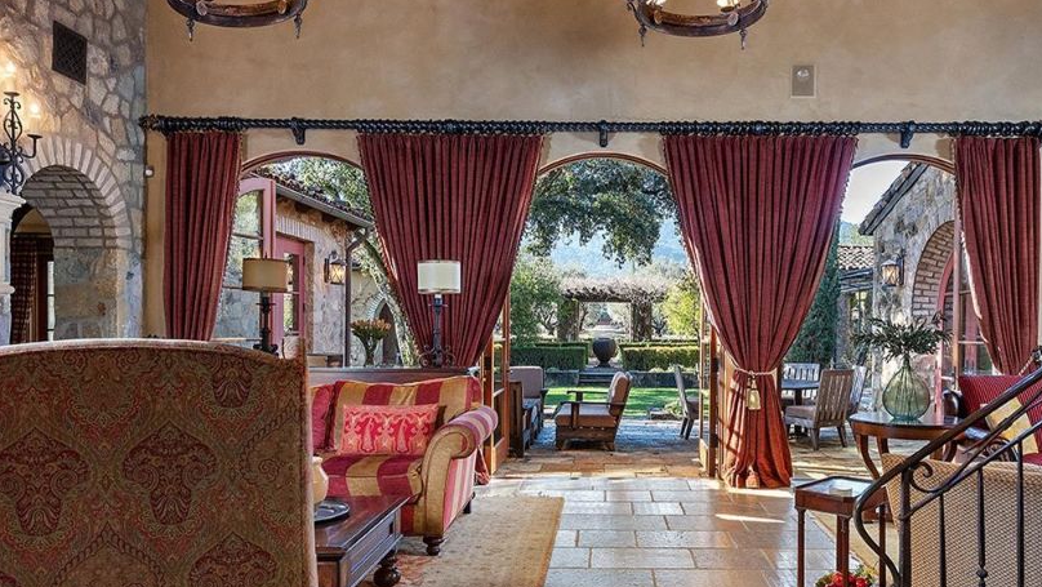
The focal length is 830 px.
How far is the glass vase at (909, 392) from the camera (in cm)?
481.2
